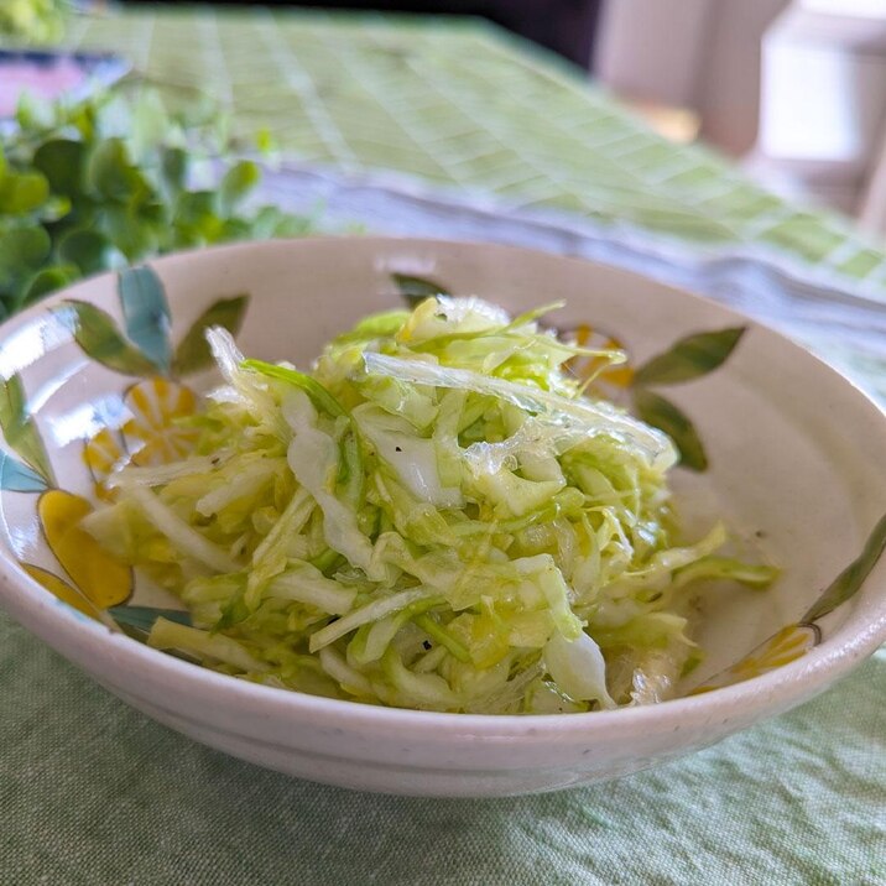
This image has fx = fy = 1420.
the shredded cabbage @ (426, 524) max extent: 0.11 meters.
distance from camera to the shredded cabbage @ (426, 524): 0.23 meters.
